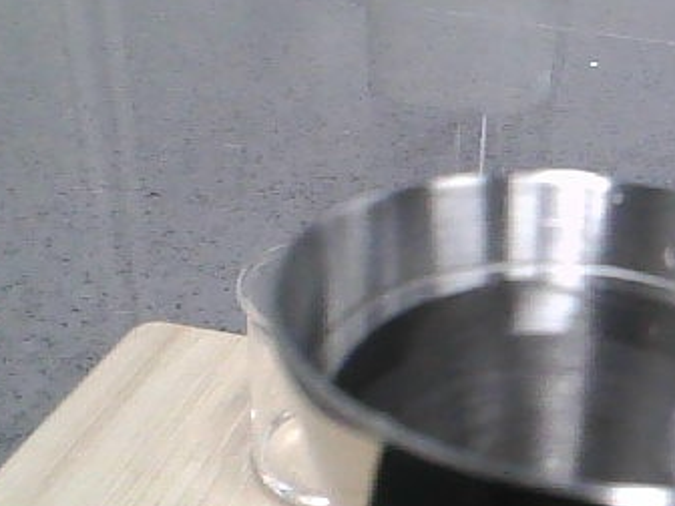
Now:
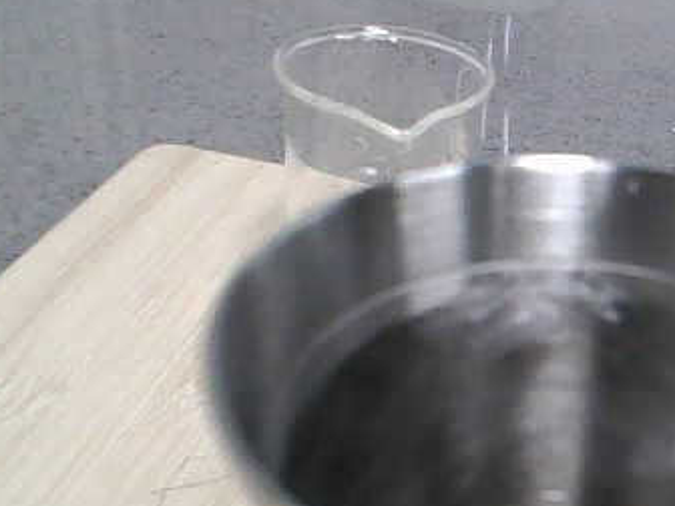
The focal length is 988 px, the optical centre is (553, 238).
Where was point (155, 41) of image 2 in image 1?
[151, 199]
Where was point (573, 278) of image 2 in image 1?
moved
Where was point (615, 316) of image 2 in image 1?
moved
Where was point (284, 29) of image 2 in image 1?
[270, 179]
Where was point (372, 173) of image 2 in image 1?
hidden
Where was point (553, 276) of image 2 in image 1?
moved
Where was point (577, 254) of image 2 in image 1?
moved
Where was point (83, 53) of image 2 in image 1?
[84, 217]
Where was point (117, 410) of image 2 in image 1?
out of view
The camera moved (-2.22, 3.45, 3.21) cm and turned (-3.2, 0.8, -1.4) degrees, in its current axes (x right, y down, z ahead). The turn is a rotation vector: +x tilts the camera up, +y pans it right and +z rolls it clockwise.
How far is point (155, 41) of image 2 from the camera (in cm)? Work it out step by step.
In image 1: (151, 199)
Lens distortion: small
Corrected for the turn = (151, 199) rotated by (3.2, -0.8, 1.4) degrees = (135, 133)
Parallax in y = 133 − 41 = 92 px
Pixels from centre = 133 − 238 = -105 px
Depth = (focal length × move down − pixels from centre × move ahead) ÷ parallax = (988 × 3.45 − (-105) × 3.21) ÷ 92 = (3408.6 − (-337.05)) ÷ 92 = 3745.65 ÷ 92 = 40.7 cm
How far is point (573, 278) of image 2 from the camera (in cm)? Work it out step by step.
In image 1: it moved, so can't triangulate
Depth ≈ 11.7 cm
